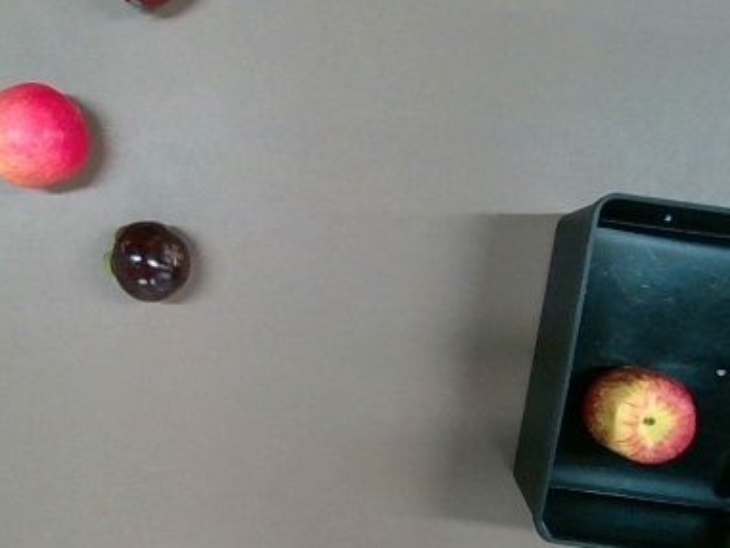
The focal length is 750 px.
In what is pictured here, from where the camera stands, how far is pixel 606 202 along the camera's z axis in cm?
51.2

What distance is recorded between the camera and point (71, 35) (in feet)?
1.90

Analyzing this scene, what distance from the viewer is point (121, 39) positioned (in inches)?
22.84

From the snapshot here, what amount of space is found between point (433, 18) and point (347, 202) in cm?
15.3

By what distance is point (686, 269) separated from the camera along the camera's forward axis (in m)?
0.61

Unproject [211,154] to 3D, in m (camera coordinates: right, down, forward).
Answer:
(-0.122, -0.094, 0.588)

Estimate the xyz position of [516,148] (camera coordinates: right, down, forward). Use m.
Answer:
(0.116, -0.096, 0.603)

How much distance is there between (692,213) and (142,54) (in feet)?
1.37

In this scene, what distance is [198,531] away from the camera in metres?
0.60

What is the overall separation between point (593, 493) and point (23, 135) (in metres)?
0.52

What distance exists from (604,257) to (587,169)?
2.76 inches

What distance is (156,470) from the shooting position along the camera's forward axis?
599mm

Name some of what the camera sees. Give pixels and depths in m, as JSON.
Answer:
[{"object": "box", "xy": [554, 374], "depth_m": 0.540}, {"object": "apple", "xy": [642, 414], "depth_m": 0.553}, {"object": "dark purple fruit", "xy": [150, 261], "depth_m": 0.537}, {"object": "round red fruit", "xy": [33, 135], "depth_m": 0.517}]

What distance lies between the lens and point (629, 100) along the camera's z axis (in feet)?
1.99

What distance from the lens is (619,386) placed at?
0.56m
